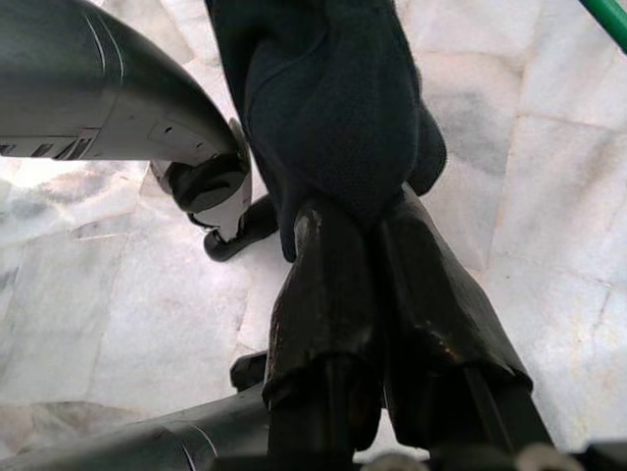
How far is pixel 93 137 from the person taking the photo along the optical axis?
9.78 inches

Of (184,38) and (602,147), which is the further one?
(184,38)

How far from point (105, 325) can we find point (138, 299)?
3.20 inches

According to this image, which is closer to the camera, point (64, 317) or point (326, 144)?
point (326, 144)

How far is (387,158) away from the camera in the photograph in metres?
0.08

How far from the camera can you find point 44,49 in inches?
7.81

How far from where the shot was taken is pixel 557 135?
702 millimetres

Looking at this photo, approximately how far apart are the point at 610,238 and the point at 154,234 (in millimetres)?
814

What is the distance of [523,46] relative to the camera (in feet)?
2.49

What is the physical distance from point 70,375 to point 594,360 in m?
0.91

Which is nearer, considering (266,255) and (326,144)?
(326,144)

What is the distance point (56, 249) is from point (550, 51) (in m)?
1.06

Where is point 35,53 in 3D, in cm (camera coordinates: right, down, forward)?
(-14.0, -8.8, 19.5)

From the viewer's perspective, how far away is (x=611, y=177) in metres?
0.67

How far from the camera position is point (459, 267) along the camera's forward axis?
2.63 inches

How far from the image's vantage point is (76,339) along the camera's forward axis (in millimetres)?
746

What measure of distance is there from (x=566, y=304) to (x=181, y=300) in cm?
66.1

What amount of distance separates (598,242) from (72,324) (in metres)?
0.96

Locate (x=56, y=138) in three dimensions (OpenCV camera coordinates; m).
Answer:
(-0.152, -0.053, 0.229)

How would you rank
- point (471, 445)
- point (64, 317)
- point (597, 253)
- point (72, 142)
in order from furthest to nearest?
point (64, 317)
point (597, 253)
point (72, 142)
point (471, 445)

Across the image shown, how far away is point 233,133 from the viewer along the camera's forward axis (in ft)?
1.28

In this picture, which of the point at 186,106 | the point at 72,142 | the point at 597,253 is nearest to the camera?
the point at 72,142

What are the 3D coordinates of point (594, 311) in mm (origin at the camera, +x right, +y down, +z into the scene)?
(445, 131, 619)
